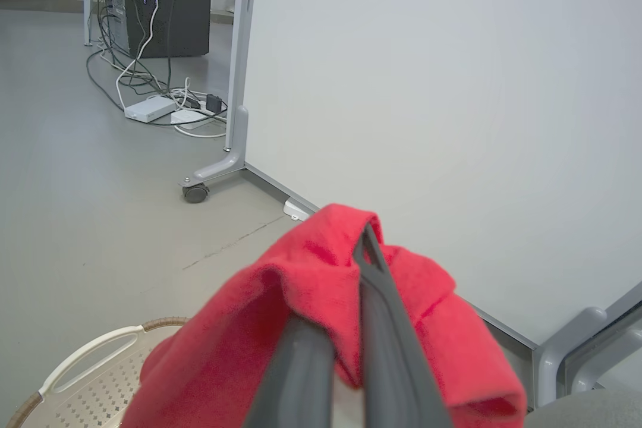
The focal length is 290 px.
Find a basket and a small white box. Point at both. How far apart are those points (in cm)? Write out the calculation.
Basket: at (84, 403), depth ~ 34.1 cm
Small white box: at (159, 106), depth ~ 111.8 cm
Offset across the image ~ 77.7 cm
Depth offset = 111.8 - 34.1 = 77.7 cm
Total distance = sqrt(offset across the image**2 + depth offset**2) = sqrt(77.7**2 + 77.7**2) = 109.9 cm
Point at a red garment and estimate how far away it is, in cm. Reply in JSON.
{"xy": [317, 281], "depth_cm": 6.7}
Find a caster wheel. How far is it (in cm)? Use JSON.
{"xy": [195, 194], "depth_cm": 78.9}
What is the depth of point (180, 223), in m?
0.73
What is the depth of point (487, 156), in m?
0.55
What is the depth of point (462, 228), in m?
0.63
